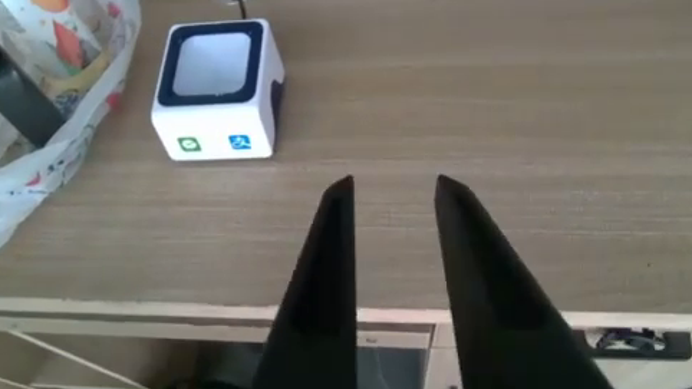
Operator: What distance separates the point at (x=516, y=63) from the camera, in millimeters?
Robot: 483mm
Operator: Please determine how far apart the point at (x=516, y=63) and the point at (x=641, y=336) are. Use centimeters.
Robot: 28.3cm
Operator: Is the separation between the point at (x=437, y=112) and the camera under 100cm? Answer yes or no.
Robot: yes
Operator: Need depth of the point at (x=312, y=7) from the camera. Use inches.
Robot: 22.2in
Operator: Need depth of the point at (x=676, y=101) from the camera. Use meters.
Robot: 0.440m
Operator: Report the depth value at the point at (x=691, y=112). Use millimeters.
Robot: 431mm
